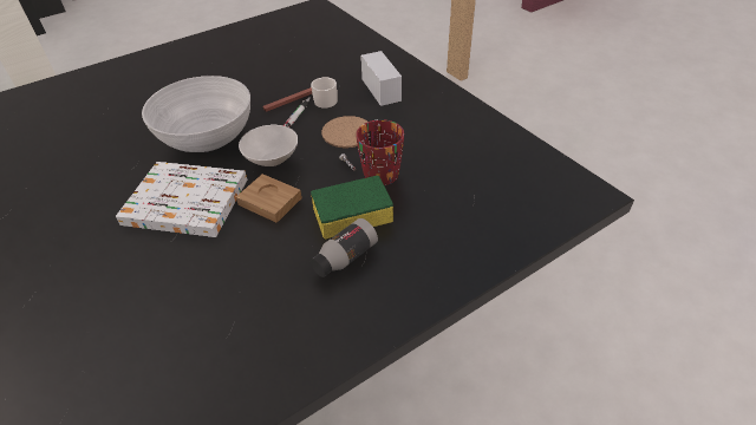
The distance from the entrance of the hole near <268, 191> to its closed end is 0.2 inches.
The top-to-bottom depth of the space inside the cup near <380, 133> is 3.0 inches.
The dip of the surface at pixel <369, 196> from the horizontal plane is 0 degrees.
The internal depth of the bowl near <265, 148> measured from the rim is 1.5 inches.
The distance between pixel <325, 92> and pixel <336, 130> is 3.4 inches.
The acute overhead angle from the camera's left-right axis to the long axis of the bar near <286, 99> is 36 degrees.
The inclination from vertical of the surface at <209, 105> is 41 degrees.
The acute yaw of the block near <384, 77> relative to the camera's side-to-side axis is 69 degrees.
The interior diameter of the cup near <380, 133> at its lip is 2.8 inches.
